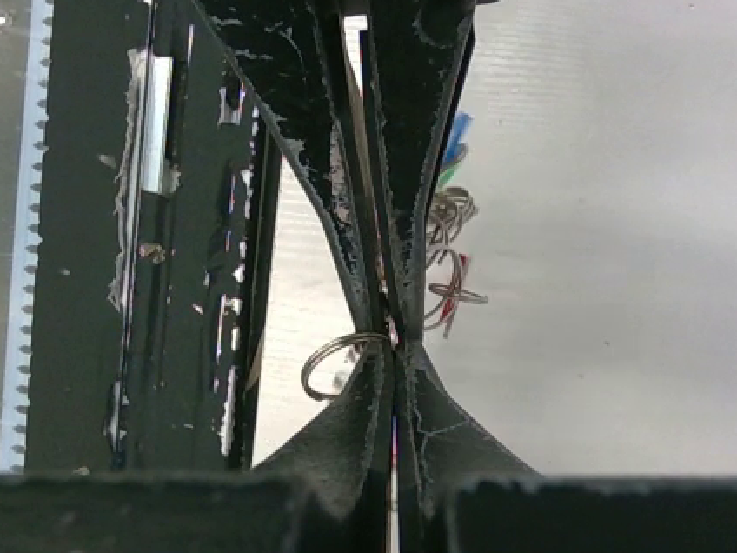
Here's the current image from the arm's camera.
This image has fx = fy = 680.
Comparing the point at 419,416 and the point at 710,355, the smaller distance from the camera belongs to the point at 419,416.
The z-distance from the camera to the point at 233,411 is 36 cm.
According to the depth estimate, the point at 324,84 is 11 cm from the camera.
